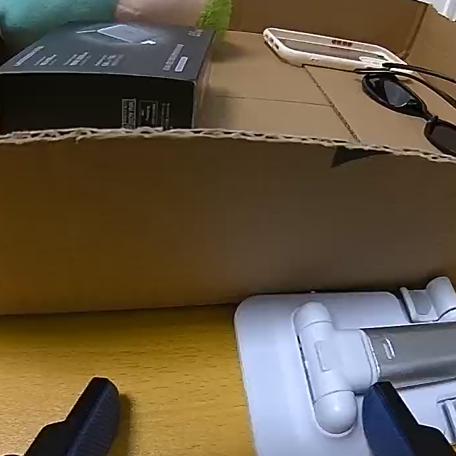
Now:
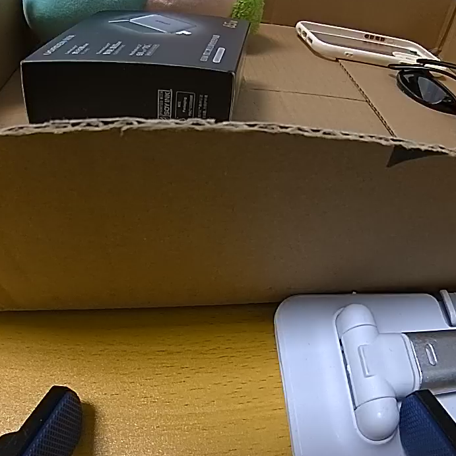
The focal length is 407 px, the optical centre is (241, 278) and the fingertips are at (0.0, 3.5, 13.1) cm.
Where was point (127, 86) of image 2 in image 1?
[92, 95]
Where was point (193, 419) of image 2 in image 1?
[157, 416]
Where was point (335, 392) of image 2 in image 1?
[294, 387]
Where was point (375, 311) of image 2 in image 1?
[332, 308]
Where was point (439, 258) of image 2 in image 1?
[397, 256]
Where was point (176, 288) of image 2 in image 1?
[136, 289]
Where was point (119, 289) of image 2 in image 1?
[81, 292]
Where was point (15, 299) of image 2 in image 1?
out of view
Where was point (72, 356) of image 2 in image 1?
[40, 358]
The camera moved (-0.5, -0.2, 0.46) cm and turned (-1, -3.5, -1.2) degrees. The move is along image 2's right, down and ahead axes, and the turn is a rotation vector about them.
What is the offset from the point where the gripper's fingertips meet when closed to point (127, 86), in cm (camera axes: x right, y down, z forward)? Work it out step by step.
Same point in image 1: (92, 95)
Lens distortion: too large to triangulate
Estimated depth ~ 15.4 cm
Right of the camera ~ -4.9 cm
Down from the camera ~ -8.1 cm
From the fingertips = (right, down, depth) - fingertips = (-4.9, -8.1, 15.4) - (0.0, 3.5, 13.1) = (-4.9, -11.6, 2.3) cm
Is that point where the fingertips would close? no
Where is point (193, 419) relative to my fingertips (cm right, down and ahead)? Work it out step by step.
Same point in image 1: (157, 416)
Lens distortion: too large to triangulate
Estimated depth ~ 11.8 cm
Right of the camera ~ -1.5 cm
Down from the camera ~ 4.3 cm
From the fingertips = (right, down, depth) - fingertips = (-1.5, 4.3, 11.8) - (0.0, 3.5, 13.1) = (-1.5, 0.8, -1.3) cm
Is that point where the fingertips would close? yes
